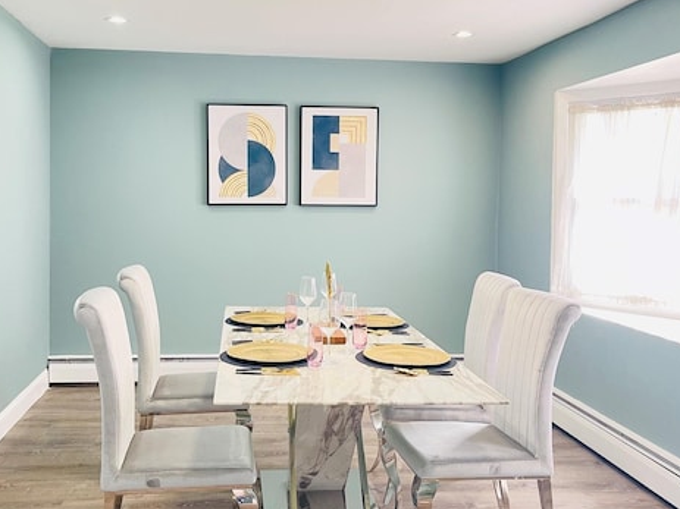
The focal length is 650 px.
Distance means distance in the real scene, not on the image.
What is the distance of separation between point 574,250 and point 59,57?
12.0ft

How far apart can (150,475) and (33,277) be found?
2460 mm

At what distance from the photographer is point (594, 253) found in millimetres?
4042

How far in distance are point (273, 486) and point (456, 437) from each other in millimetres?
983

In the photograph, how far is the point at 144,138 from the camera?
14.8 ft

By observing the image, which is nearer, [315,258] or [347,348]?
[347,348]

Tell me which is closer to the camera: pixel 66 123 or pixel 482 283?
pixel 482 283

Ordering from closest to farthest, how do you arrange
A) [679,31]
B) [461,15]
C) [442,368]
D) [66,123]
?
[442,368] → [679,31] → [461,15] → [66,123]

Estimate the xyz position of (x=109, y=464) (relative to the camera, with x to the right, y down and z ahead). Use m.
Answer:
(-0.76, 0.69, 2.12)

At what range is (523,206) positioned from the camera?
15.0ft

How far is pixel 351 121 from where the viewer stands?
4.73 metres

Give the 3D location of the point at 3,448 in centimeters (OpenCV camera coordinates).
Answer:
(-178, 103, 338)

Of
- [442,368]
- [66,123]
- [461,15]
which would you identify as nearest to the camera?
[442,368]

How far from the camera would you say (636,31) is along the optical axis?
327cm

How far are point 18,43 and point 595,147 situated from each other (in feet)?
11.4

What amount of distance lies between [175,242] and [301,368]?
2.64 m

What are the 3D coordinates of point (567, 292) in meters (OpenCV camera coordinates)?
(1.41, 0.23, 4.18)

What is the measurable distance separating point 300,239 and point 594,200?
1965 millimetres

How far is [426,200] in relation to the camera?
16.1 ft

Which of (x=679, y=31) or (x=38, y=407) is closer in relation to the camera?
(x=679, y=31)

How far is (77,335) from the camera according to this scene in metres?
4.54

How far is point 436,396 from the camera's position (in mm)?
2012

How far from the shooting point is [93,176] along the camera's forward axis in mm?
4486
